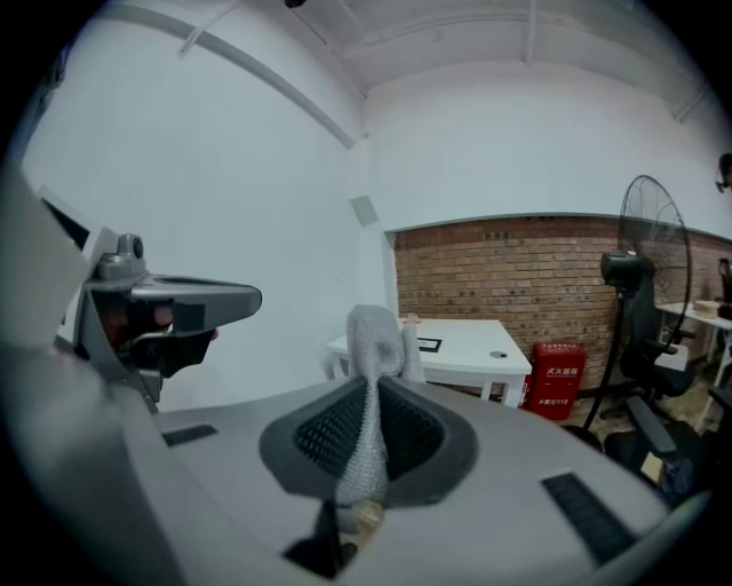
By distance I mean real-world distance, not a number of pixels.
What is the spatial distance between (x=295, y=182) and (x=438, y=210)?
2.943 ft

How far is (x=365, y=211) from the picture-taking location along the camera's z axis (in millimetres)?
1180

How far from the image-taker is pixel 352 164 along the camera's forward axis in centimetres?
111.2

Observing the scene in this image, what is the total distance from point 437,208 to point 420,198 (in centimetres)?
14.8

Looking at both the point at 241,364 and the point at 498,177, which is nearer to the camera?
the point at 241,364

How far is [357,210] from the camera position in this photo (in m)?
1.184

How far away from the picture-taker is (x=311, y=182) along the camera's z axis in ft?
2.694

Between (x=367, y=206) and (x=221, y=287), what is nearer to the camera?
(x=221, y=287)

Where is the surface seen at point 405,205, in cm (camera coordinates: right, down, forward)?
(23.2, -63.1, 117.0)

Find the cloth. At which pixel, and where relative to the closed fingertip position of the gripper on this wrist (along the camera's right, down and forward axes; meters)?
(373,379), offset (0.007, 0.003, -0.004)

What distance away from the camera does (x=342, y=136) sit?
1.015 m

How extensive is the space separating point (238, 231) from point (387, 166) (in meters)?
1.195

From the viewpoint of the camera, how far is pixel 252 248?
557 millimetres

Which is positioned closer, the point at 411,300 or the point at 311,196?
the point at 311,196

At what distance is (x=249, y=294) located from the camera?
12.0 centimetres

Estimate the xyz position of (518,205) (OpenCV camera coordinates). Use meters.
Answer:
(0.920, -0.550, 0.834)

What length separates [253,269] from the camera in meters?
0.561

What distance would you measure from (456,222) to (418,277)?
0.512 m
